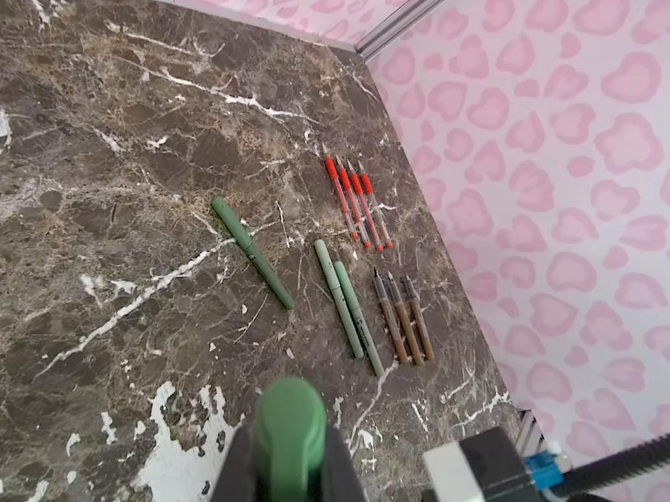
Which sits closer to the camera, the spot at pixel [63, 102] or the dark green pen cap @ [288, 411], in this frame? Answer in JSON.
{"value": "dark green pen cap @ [288, 411]"}

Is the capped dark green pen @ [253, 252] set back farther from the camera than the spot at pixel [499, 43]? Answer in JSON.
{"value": false}

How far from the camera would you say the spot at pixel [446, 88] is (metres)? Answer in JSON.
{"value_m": 0.846}

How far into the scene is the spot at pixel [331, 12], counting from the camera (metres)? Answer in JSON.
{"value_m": 0.724}

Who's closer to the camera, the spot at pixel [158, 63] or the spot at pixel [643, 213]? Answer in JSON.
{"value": "spot at pixel [158, 63]"}

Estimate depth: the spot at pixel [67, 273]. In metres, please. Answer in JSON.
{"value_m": 0.309}

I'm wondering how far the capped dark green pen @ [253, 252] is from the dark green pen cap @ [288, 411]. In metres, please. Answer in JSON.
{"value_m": 0.381}

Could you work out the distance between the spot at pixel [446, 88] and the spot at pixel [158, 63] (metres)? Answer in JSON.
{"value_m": 0.582}

